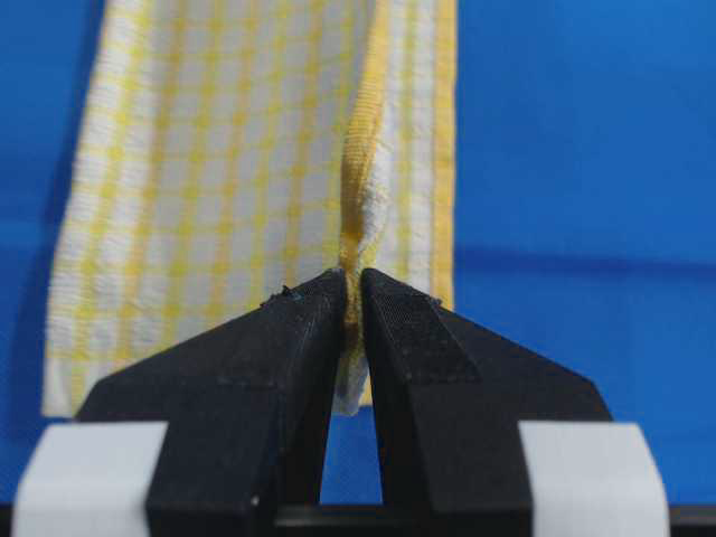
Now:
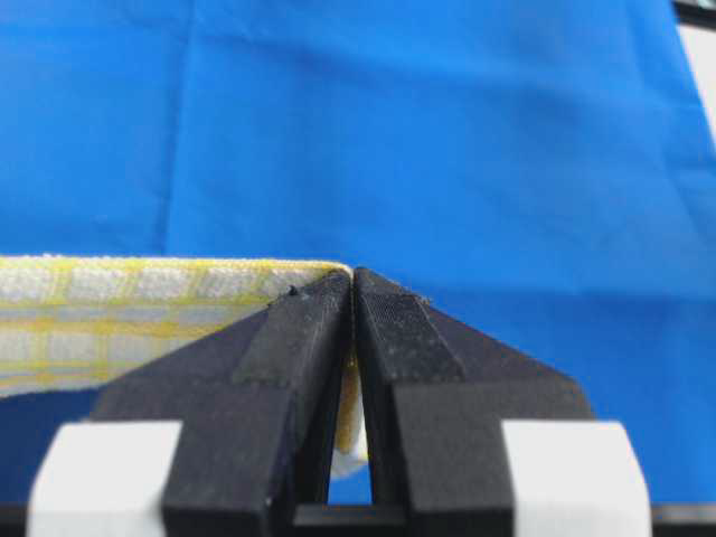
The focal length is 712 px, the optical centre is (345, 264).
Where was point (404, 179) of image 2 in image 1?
out of view
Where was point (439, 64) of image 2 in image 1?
out of view
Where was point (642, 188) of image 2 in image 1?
out of view
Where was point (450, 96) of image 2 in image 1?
out of view
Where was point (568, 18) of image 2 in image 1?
out of view
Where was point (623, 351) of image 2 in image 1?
out of view
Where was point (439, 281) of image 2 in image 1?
out of view
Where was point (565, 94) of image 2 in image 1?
out of view
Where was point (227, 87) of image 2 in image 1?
out of view
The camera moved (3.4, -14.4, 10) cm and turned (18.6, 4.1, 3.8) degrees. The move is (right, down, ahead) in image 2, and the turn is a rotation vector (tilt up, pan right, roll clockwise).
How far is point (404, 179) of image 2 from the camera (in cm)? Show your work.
Match in image 1: out of view, so can't triangulate
Estimated depth ≈ 34.2 cm
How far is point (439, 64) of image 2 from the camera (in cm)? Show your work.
Match in image 1: out of view, so can't triangulate
Estimated depth ≈ 39.3 cm
